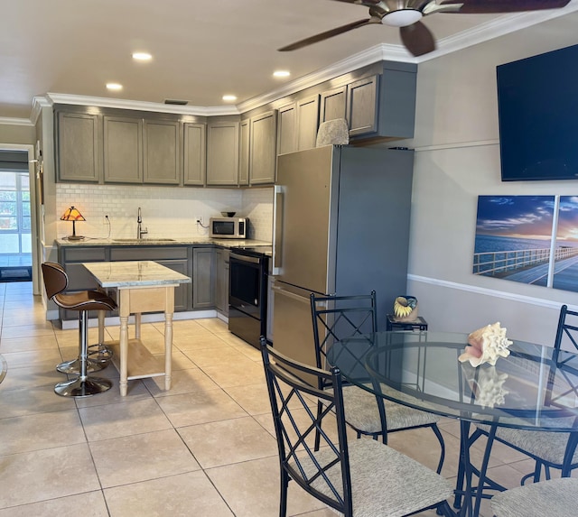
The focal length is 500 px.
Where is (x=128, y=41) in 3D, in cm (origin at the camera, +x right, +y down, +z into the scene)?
(-115, -155, 360)

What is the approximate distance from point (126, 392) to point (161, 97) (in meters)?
3.32

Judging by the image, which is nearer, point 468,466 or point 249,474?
point 468,466

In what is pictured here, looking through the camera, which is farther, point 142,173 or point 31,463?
point 142,173

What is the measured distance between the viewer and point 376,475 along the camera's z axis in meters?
1.73

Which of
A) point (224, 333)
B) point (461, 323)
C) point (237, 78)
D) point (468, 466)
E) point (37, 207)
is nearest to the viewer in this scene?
point (468, 466)

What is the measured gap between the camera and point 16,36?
354 centimetres

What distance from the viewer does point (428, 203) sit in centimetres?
364

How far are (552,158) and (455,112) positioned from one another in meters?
0.88

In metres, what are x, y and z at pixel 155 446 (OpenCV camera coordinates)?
(-0.76, 1.08, 2.88)

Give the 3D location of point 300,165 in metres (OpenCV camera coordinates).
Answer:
(0.09, -0.71, 3.82)

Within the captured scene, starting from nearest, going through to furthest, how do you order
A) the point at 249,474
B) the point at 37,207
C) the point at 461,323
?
the point at 249,474, the point at 461,323, the point at 37,207

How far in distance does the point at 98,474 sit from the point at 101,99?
4351mm

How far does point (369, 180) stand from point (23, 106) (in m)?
4.90

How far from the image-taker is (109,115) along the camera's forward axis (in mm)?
5773

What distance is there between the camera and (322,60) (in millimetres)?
3934

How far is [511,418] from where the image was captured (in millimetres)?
1561

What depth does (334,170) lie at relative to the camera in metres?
3.45

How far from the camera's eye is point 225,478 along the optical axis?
8.38ft

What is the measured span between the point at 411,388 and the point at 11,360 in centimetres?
384

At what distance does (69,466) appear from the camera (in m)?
2.63

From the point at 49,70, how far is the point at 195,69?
1334 millimetres

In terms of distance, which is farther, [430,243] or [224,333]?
[224,333]
